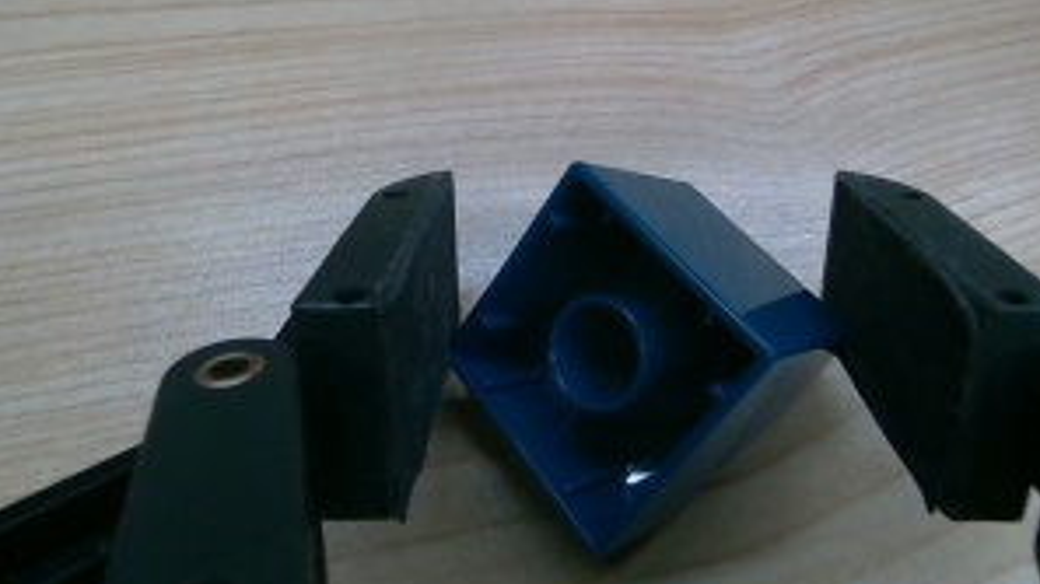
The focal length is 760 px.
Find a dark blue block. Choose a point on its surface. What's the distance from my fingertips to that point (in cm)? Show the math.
Where the fingertips would meet: at (632, 240), depth ≈ 11.4 cm
Dark blue block: at (642, 330), depth ≈ 7.9 cm
Ahead = object depth - fingertip depth = 7.9 - 11.4 = -3.5 cm
Right of the fingertips ≈ -0.2 cm
Down from the fingertips ≈ 0.7 cm
Straight-line distance = √(ahead² + right² + down²) = √((-3.5)² + (-0.2)² + 0.7²) = 3.6 cm
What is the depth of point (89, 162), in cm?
12.3
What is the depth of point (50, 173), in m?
0.122
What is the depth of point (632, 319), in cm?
8.0
